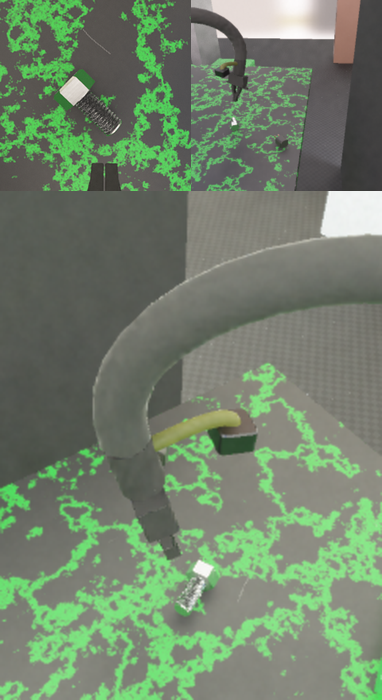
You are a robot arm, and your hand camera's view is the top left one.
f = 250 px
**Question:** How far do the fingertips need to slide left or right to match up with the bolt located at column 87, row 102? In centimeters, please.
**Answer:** 1.5 cm to the left

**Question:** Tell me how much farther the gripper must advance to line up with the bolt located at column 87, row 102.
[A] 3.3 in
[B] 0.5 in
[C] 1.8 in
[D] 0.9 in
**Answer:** [A]

